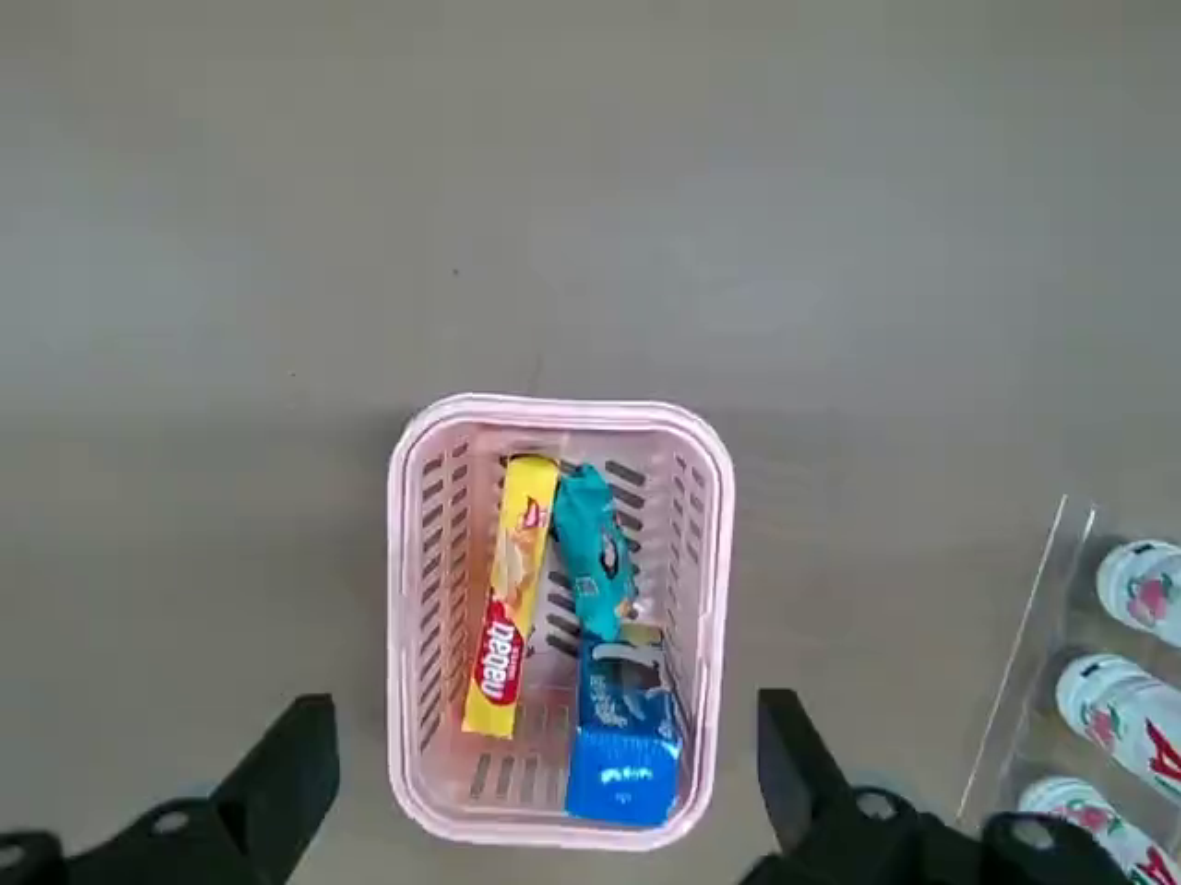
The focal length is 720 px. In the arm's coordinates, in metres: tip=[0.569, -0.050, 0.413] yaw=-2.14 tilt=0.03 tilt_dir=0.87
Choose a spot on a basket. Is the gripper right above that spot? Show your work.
Basket: at (563, 406)
Spot straight below the gripper: (597, 457)
Offset right in the image ≈ -0.015 m
Offset up in the image ≈ 0.048 m
Image right, in the arm's axes = (cos(yaw), sin(yaw)) = (cos(-2.14), sin(-2.14)) = (-0.539, -0.842)
Image up, in the arm's axes = (-sin(yaw), cos(yaw)) = (0.842, -0.539)
Move = offset right × image right + offset up × image up = -0.015 × (-0.539, -0.842) + 0.048 × (0.842, -0.539) = (0.049, -0.013) m
Goal = tip + move = (0.569, -0.050) + (0.049, -0.013) = (0.618, -0.063) m
Distance to move = √(0.049² + (-0.013)²) = 0.051 m
Lined up (within 0.02 m)? 0.051 ≥ 0.02, so no
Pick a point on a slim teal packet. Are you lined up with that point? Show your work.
Slim teal packet: at (595, 554)
Spot straight below the gripper: (597, 457)
Offset right in the image ≈ -0.001 m
Offset up in the image ≈ -0.065 m
Image right, in the arm's axes = (cos(yaw), sin(yaw)) = (cos(-2.14), sin(-2.14)) = (-0.539, -0.842)
Image up, in the arm's axes = (-sin(yaw), cos(yaw)) = (0.842, -0.539)
Move = offset right × image right + offset up × image up = -0.001 × (-0.539, -0.842) + (-0.065) × (0.842, -0.539) = (-0.054, 0.036) m
Goal = tip + move = (0.569, -0.050) + (-0.054, 0.036) = (0.515, -0.014) m
Distance to move = √((-0.054)² + 0.036²) = 0.065 m
Lined up (within 0.02 m)? 0.065 ≥ 0.02, so no
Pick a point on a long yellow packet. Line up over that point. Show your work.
Long yellow packet: at (502, 600)
Spot straight below the gripper: (597, 457)
Offset right in the image ≈ -0.061 m
Offset up in the image ≈ -0.084 m
Image right, in the arm's axes = (cos(yaw), sin(yaw)) = (cos(-2.14), sin(-2.14)) = (-0.539, -0.842)
Image up, in the arm's axes = (-sin(yaw), cos(yaw)) = (0.842, -0.539)
Move = offset right × image right + offset up × image up = -0.061 × (-0.539, -0.842) + (-0.084) × (0.842, -0.539) = (-0.038, 0.097) m
Goal = tip + move = (0.569, -0.050) + (-0.038, 0.097) = (0.531, 0.047) m
Distance to move = √((-0.038)² + 0.097²) = 0.104 m
Lined up before the move (within 0.02 m)? 0.104 ≥ 0.02, so no
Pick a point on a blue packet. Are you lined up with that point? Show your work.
Blue packet: at (619, 762)
Spot straight below the gripper: (597, 457)
Offset right in the image ≈ 0.015 m
Offset up in the image ≈ -0.152 m
Image right, in the arm's axes = (cos(yaw), sin(yaw)) = (cos(-2.14), sin(-2.14)) = (-0.539, -0.842)
Image up, in the arm's axes = (-sin(yaw), cos(yaw)) = (0.842, -0.539)
Move = offset right × image right + offset up × image up = 0.015 × (-0.539, -0.842) + (-0.152) × (0.842, -0.539) = (-0.136, 0.069) m
Goal = tip + move = (0.569, -0.050) + (-0.136, 0.069) = (0.433, 0.019) m
Distance to move = √((-0.136)² + 0.069²) = 0.153 m
Lined up (within 0.02 m)? 0.153 ≥ 0.02, so no
